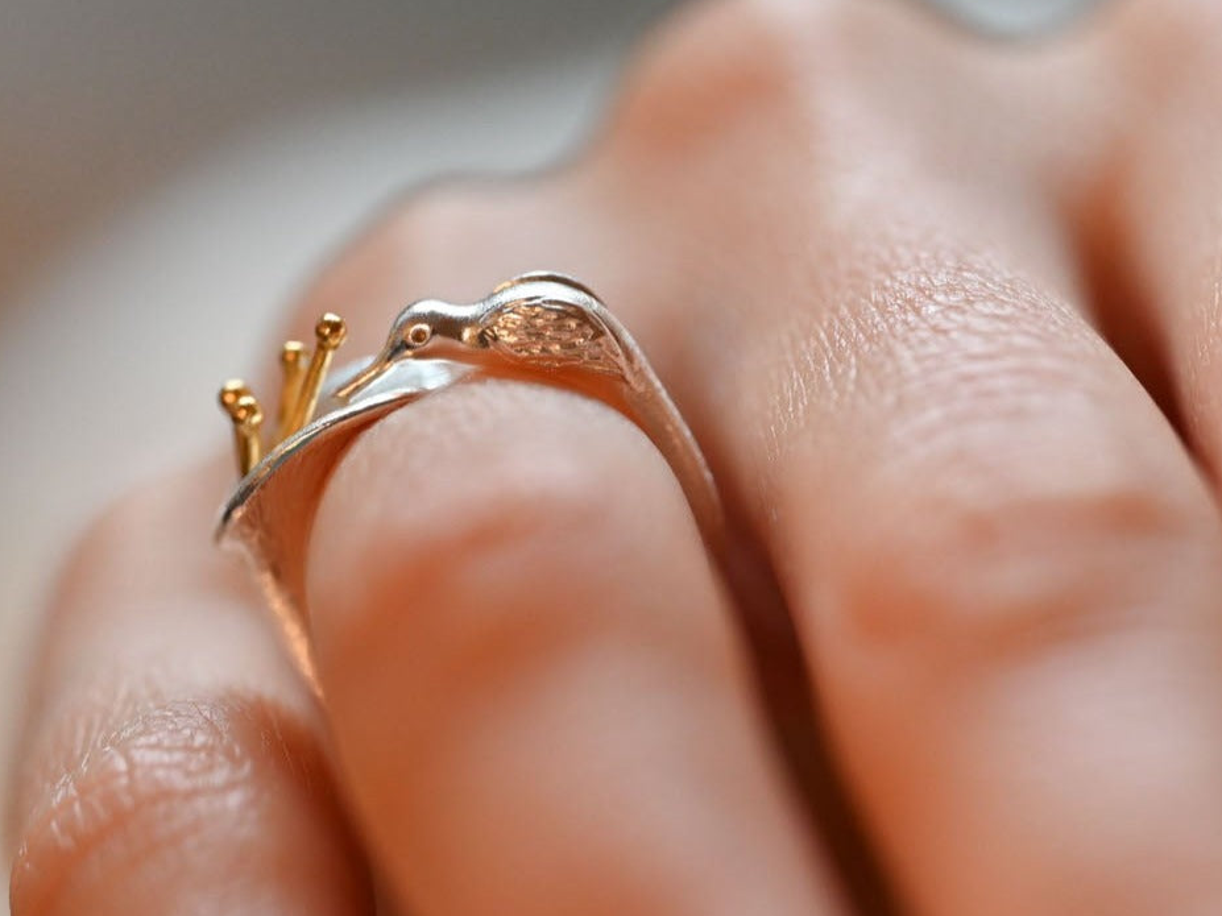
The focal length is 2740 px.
- Say the depth of the spot at (1017, 637). No need to be exact. Use a full sentence.
- Relative to the camera, the spot at (1017, 637) sits at a depth of 11 centimetres.
- Report the point-to-point distance between the spot at (894, 715) and the ring at (414, 372). No need to be exact. Use a full sentence.
- The distance from the spot at (894, 715) to the ring at (414, 372) is 3 centimetres.
- What is the distance between the camera and the ring at (414, 372)? No need to be exact. Use a full sentence.
- The ring at (414, 372) lies at roughly 12 centimetres from the camera.
- Which is nearer to us in this shot, the spot at (894, 715) or the spot at (708, 59)? Use a full sentence.
- Measured from the camera, the closer of the spot at (894, 715) and the spot at (708, 59) is the spot at (894, 715).
- How far does the camera sit from the spot at (806, 41)? No need to be exact. Use a full sentence.
- From the lens, the spot at (806, 41) is about 16 centimetres away.
- Quick check: how far is the spot at (1017, 637) from the spot at (806, 41)? No need to be exact. Use a full sentence.
- The real-world distance between the spot at (1017, 637) and the spot at (806, 41) is approximately 6 centimetres.
